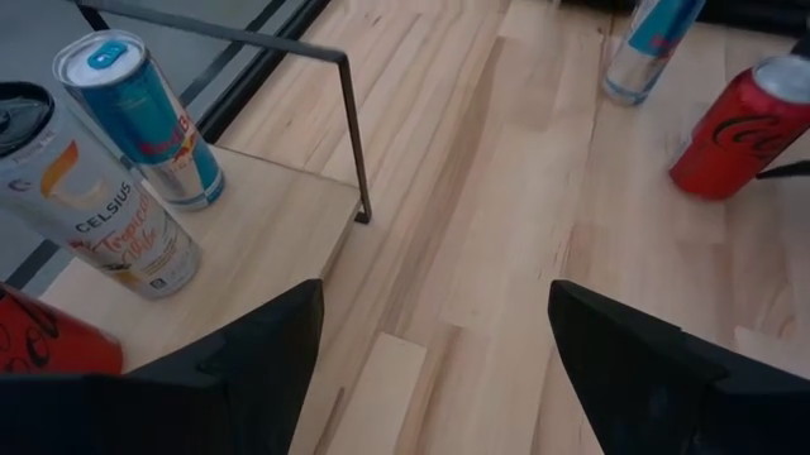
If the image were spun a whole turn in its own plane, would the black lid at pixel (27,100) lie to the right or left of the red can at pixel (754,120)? left
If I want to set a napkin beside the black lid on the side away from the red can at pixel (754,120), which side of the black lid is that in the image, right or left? left
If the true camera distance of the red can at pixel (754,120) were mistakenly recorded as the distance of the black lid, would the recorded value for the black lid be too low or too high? too high
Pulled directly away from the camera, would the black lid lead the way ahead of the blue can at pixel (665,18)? no
